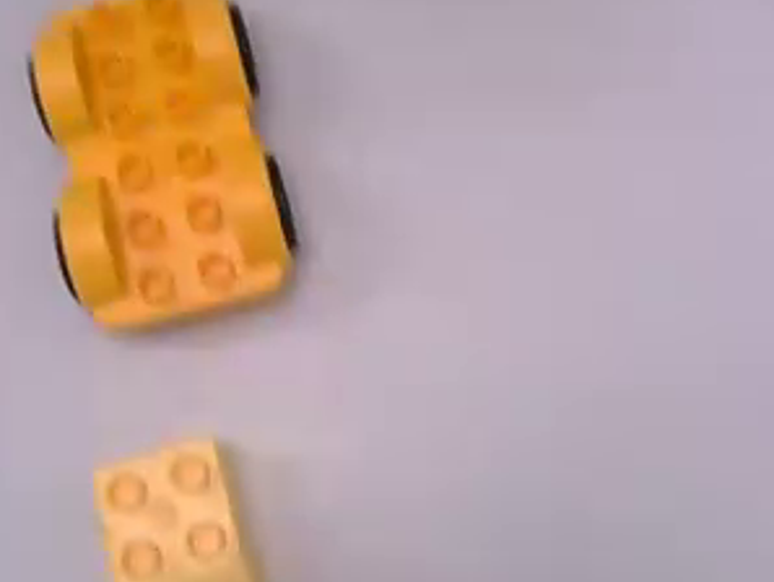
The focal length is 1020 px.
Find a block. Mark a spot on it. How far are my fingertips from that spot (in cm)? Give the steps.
Where the fingertips would meet: pixel (311, 562), depth ≈ 9.5 cm
Block: pixel (177, 552), depth ≈ 24.0 cm
Ahead = object depth - fingertip depth = 24.0 - 9.5 = 14.5 cm
Right of the fingertips ≈ -3.1 cm
Down from the fingertips ≈ 5.1 cm
Straight-line distance = √(ahead² + right² + down²) = √(14.5² + (-3.1)² + 5.1²) = 15.7 cm
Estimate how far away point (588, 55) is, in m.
0.296
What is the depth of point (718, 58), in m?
0.293
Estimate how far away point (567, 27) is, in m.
0.300
